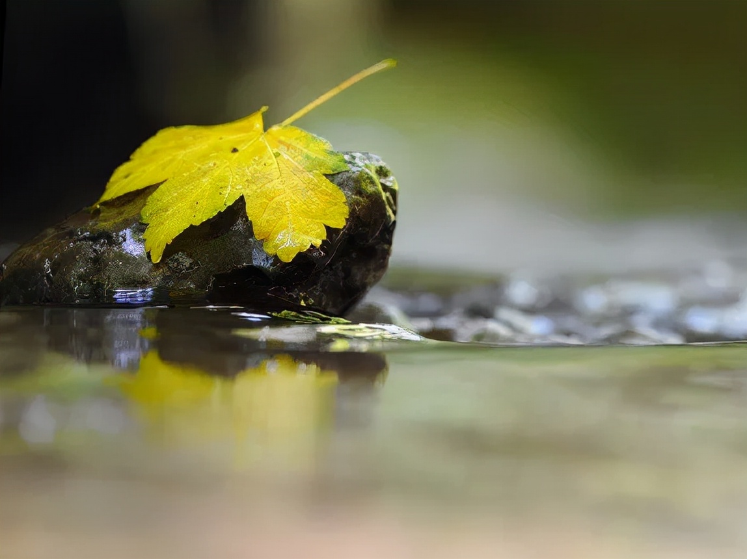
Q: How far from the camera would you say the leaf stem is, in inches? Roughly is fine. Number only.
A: 10
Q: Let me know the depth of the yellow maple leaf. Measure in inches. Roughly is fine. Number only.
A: 8
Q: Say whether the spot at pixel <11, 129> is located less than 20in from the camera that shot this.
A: yes
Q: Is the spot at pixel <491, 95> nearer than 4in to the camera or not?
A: no
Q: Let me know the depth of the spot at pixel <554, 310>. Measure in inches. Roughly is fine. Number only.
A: 10
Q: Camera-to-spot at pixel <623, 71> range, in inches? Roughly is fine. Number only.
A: 10
